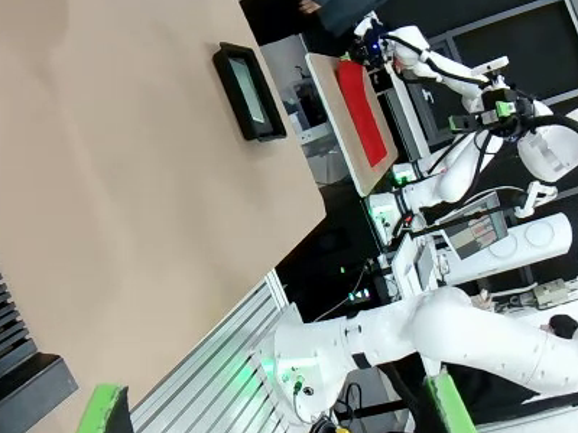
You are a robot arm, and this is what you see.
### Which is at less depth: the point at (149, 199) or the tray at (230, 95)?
The nearer one is the point at (149, 199).

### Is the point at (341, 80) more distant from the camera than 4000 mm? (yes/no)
No.

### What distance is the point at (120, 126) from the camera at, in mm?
Roughly 591 mm from the viewpoint.

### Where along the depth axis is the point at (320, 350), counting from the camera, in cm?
Maybe 98.9 cm.

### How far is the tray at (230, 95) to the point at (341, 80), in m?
I'd say 1.504 m.

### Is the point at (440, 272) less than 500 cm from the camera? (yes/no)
Yes.

